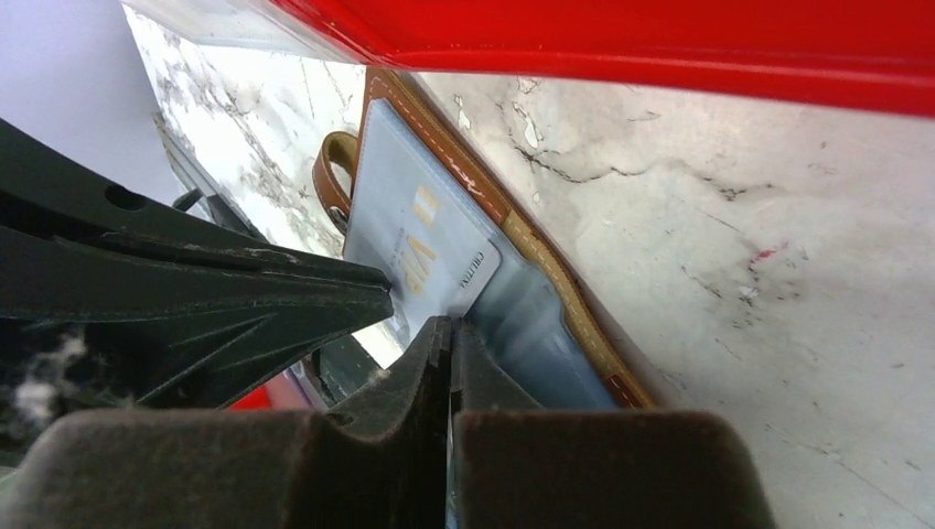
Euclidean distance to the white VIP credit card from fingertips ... 3.1 centimeters
